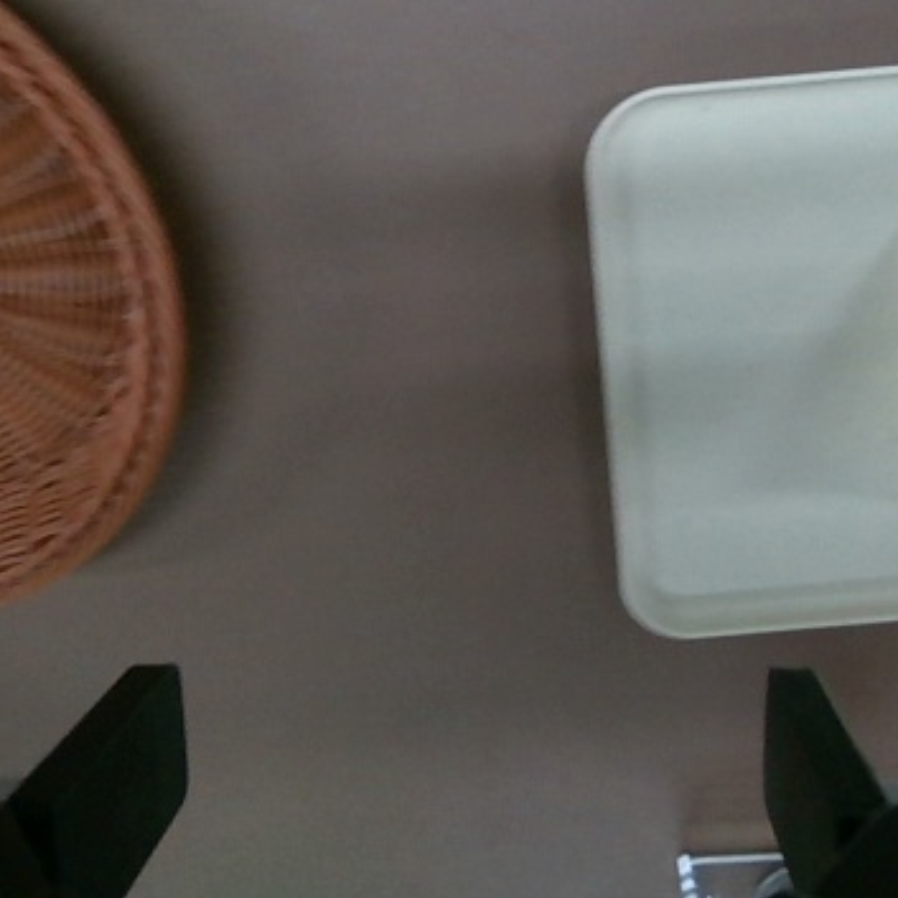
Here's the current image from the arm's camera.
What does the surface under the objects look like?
It is a plain, greyish-brown flat surface.
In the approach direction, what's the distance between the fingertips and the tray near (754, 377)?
about 29.1 cm
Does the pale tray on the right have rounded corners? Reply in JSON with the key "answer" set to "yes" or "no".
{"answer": "yes"}
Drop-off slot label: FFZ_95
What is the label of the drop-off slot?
The drop-off slot label is FFZ_95.
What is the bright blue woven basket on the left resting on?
The basket is reddish-brown, not blue.
